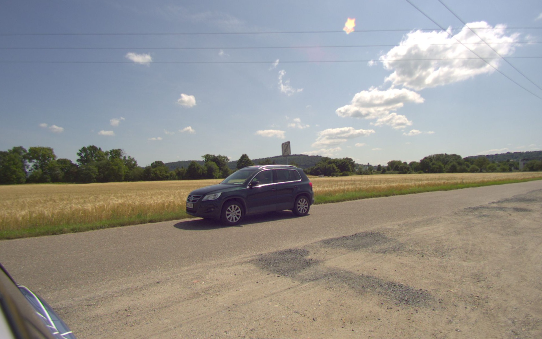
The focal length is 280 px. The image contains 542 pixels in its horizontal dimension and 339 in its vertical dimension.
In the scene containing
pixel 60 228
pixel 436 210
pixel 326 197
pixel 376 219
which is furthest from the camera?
pixel 436 210

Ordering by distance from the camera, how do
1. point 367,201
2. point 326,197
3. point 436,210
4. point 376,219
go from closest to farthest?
point 376,219, point 326,197, point 436,210, point 367,201

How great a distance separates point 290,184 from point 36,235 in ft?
22.2

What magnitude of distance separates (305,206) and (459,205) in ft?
24.7

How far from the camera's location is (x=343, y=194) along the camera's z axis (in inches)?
615

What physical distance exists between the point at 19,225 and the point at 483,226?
504 inches

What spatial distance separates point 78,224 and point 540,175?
68.6 metres

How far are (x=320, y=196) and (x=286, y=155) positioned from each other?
4.28 metres

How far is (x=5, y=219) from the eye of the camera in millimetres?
7867

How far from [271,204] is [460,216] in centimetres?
629

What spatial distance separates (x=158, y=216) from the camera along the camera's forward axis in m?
9.23

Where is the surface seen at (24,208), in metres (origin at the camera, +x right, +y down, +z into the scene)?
(-7.78, 1.26, 9.04)

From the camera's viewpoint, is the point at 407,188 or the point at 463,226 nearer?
the point at 463,226

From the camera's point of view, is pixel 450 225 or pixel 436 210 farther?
pixel 436 210

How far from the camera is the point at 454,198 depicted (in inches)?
577

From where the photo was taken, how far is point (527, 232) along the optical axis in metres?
6.64

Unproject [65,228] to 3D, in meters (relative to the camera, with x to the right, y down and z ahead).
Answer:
(-5.31, 1.53, 7.44)

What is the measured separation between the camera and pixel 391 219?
869 centimetres

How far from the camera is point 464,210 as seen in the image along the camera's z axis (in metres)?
10.5

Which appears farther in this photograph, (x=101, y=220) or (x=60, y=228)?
(x=101, y=220)

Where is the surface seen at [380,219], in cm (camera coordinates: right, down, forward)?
(343, 150, 852)

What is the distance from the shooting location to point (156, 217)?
9.22 meters

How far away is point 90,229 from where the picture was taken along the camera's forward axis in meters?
7.59
